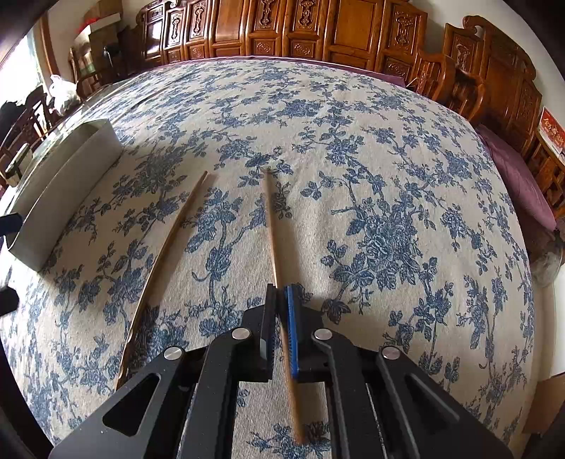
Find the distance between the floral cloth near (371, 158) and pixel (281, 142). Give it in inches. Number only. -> 3.7
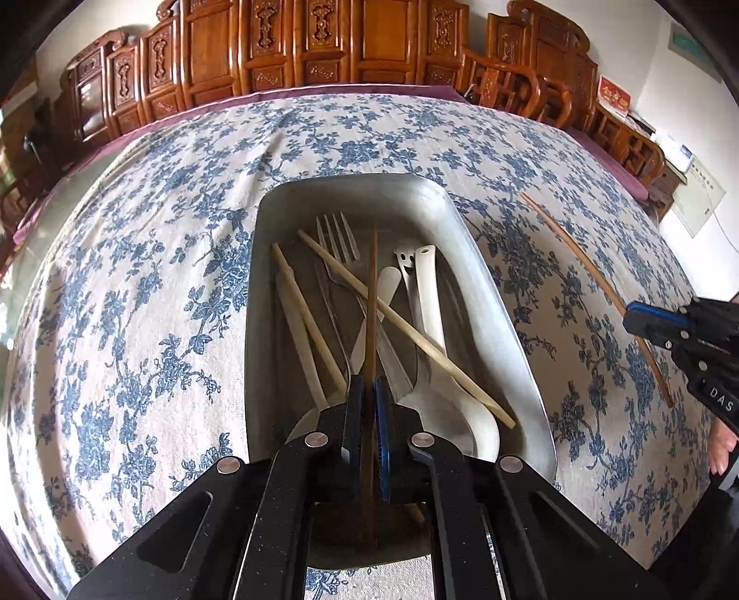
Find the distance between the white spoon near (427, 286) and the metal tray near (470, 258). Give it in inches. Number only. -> 1.2
